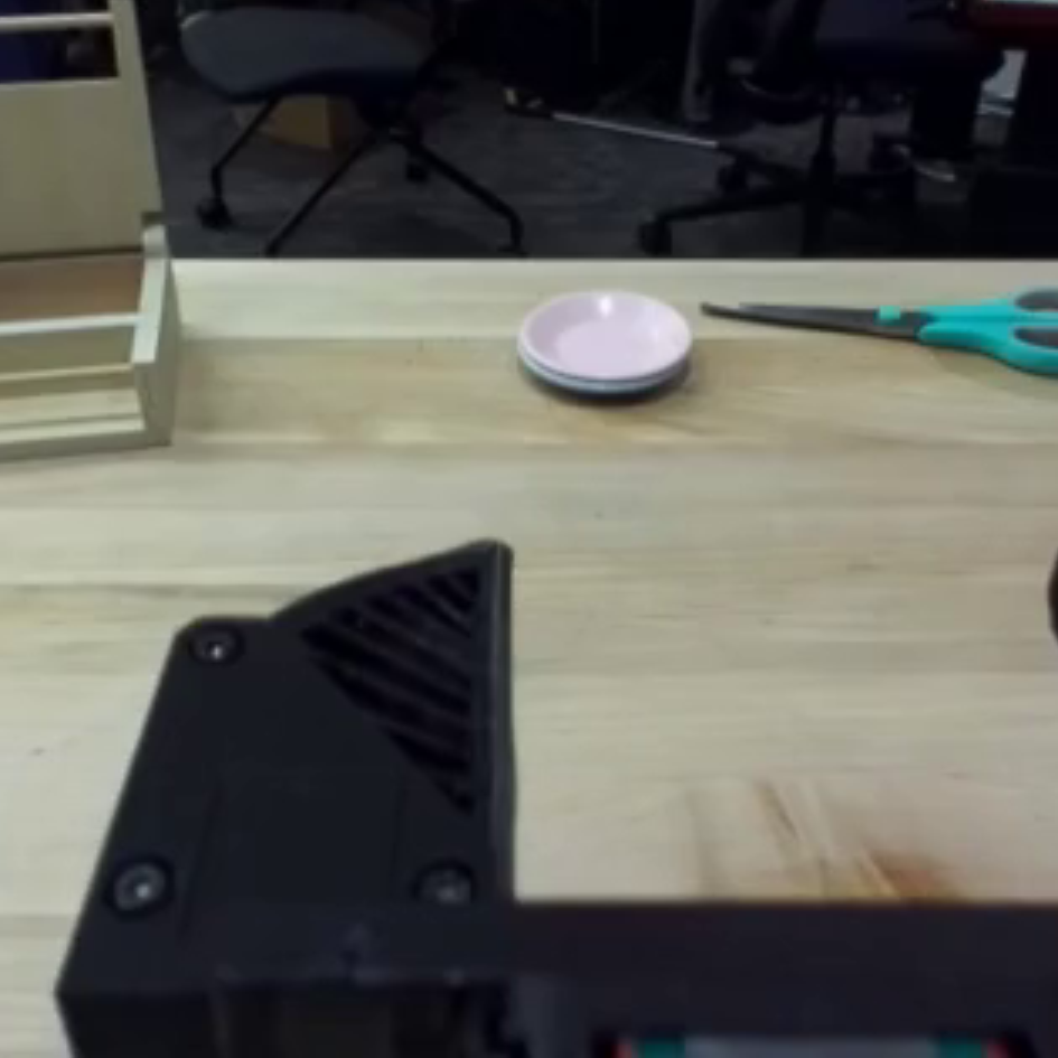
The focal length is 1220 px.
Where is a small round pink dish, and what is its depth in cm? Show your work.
Position in the image: (609, 334)
Edges: (518, 337), (690, 337)
Apparent span = 690 − 518 = 172 px
Actual span ≈ 8.0 cm
Distance from the camera = focal length × actual span ÷ apparent span = 1220 × 8.0 ÷ 172 = 56.7 cm
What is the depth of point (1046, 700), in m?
0.403
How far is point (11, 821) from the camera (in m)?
0.363
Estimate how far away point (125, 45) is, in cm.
54.7
